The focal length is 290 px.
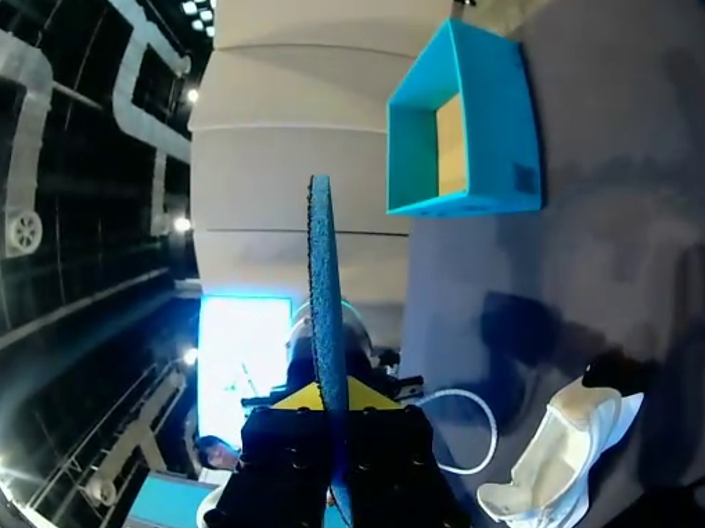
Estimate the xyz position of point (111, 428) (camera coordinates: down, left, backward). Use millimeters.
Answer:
(2729, 3972, -2992)

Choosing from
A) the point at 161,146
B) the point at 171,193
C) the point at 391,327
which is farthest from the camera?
the point at 171,193

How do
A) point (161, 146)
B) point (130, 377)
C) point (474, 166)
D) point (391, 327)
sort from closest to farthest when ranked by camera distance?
point (474, 166) < point (391, 327) < point (130, 377) < point (161, 146)

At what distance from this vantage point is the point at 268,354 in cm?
180.3

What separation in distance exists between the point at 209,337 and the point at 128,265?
12.089 ft

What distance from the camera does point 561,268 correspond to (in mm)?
327

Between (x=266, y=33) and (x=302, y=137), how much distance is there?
0.948 meters

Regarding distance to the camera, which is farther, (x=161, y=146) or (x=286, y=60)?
(x=161, y=146)

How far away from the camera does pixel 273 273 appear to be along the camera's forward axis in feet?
6.519

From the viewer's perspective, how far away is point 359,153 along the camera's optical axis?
174.7cm

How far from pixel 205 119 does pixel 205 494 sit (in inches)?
121.22

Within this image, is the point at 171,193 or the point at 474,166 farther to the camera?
the point at 171,193

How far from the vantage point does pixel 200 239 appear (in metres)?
1.812

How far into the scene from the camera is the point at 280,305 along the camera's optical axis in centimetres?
190.9

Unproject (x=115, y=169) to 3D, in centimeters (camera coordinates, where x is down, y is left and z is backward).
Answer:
(-156.2, 377.7, -336.5)

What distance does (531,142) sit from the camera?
0.348m

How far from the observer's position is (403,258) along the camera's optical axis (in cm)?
207.6

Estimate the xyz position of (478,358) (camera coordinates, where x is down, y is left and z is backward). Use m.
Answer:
(0.185, -0.253, -0.522)

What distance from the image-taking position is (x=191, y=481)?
6.187ft

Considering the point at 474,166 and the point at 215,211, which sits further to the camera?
the point at 215,211

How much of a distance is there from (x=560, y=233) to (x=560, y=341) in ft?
0.485

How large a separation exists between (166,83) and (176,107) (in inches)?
22.31

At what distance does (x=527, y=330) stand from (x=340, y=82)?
188.7cm
